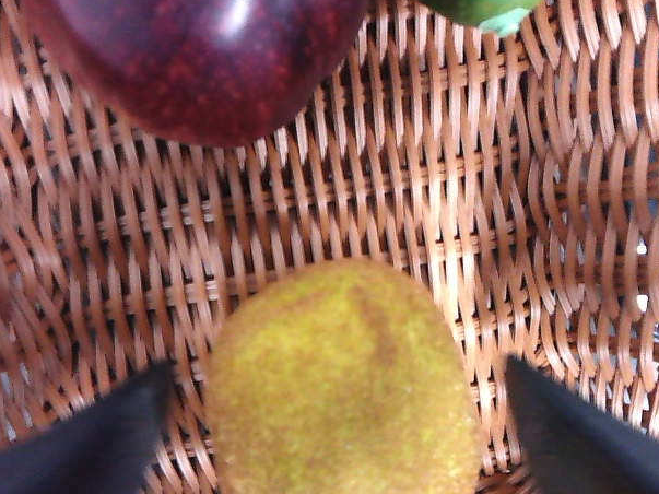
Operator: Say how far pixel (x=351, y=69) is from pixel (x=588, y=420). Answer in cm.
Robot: 9.6 centimeters
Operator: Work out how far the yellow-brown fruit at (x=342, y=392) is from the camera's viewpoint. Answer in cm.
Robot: 9.3 centimeters
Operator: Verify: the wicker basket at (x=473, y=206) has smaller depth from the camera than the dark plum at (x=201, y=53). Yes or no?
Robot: no
